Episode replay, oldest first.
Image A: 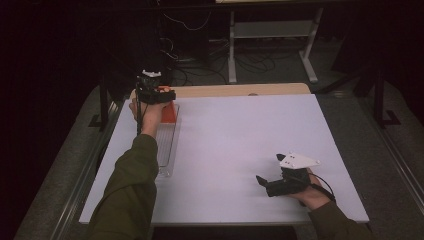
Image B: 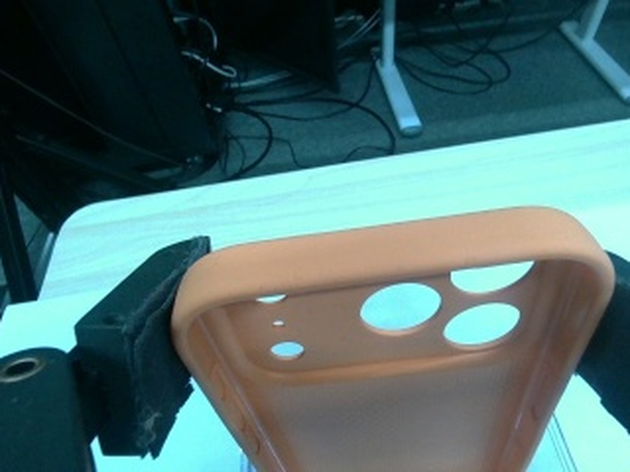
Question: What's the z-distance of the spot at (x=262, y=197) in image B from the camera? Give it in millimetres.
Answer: Roughly 338 mm.

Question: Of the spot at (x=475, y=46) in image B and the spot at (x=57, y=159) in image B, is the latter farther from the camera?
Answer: No

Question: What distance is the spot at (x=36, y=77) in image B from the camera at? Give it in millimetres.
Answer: 1082 mm.

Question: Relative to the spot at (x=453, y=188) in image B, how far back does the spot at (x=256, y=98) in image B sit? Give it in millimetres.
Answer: 1213 mm, approximately.

